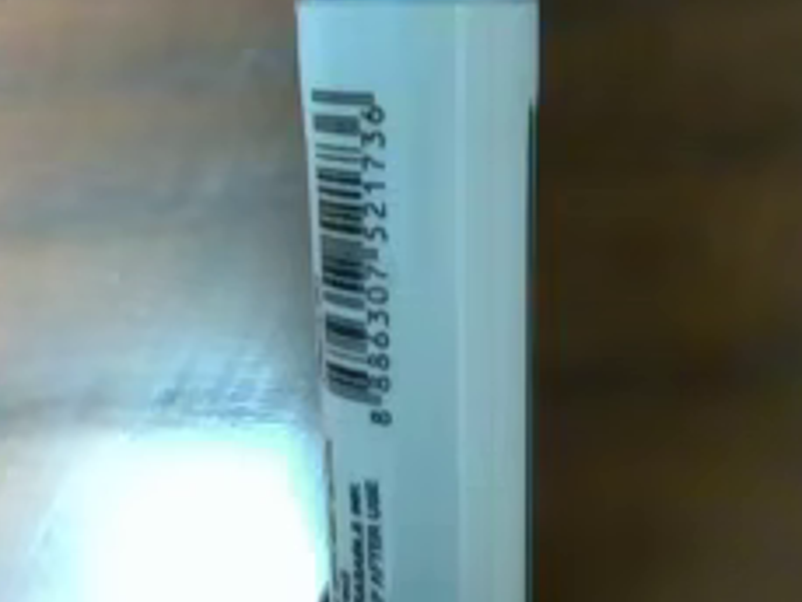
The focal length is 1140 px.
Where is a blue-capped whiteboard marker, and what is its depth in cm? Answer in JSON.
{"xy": [422, 12], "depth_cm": 6.8}
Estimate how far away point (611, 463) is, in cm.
9.1
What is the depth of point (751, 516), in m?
0.091
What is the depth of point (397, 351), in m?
0.073
